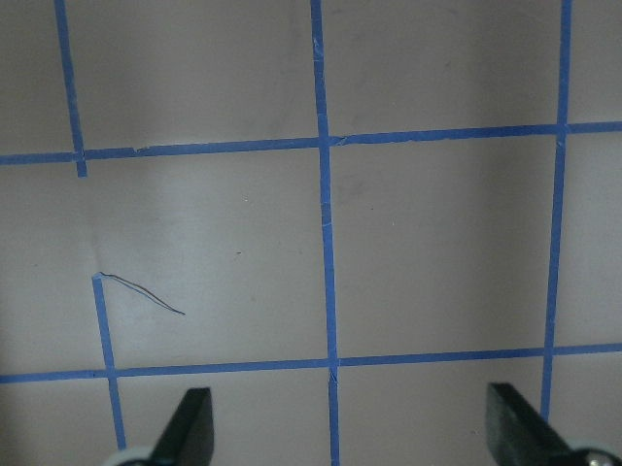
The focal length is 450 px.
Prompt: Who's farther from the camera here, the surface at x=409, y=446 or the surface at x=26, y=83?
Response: surface at x=409, y=446

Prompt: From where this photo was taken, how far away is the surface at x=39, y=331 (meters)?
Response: 0.492

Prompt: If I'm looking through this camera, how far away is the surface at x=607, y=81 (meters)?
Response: 0.443

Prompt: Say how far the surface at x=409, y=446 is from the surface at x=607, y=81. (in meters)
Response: 0.442

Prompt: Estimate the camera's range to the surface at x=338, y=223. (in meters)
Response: 0.470

